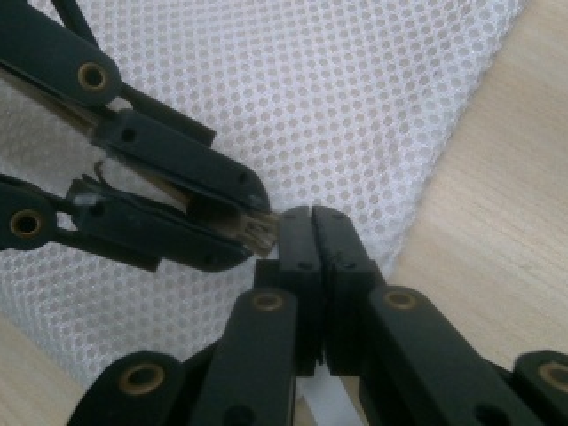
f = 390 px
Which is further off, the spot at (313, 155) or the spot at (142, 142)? spot at (313, 155)
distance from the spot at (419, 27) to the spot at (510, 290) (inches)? 3.1
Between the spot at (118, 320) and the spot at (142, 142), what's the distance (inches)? 2.5
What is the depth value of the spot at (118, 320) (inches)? 4.5
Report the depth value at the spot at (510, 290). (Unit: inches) 4.2
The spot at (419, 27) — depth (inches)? 4.5
